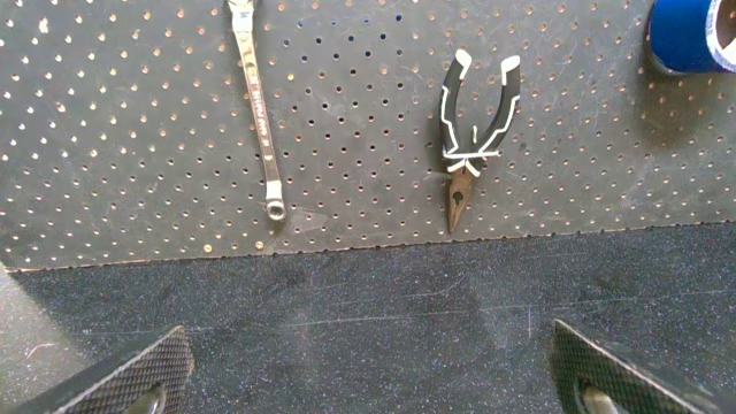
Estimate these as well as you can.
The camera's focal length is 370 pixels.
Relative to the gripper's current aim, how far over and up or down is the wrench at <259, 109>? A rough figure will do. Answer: Left 10 cm and up 1 cm
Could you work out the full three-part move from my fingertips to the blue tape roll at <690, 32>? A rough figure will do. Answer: Right 23 cm, up 7 cm and forward 25 cm
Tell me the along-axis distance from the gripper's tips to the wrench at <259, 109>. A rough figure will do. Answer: 24 cm
